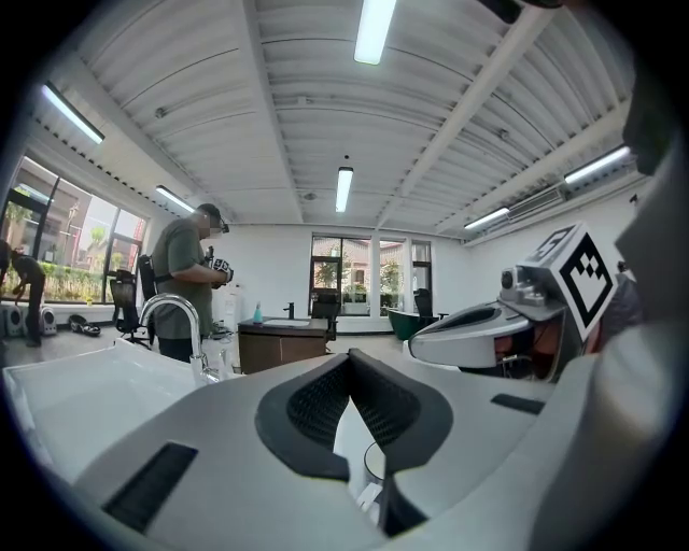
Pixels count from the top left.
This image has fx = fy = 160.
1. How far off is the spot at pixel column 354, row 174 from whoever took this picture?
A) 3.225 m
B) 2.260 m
B
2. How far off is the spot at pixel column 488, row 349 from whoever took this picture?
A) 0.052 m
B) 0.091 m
B
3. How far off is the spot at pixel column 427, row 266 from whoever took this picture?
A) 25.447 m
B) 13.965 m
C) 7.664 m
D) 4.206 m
D
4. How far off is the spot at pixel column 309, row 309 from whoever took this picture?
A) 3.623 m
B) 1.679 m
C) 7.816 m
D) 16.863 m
A
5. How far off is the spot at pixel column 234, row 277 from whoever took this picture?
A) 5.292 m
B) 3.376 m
B
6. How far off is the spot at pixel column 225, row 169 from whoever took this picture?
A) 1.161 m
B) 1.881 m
B
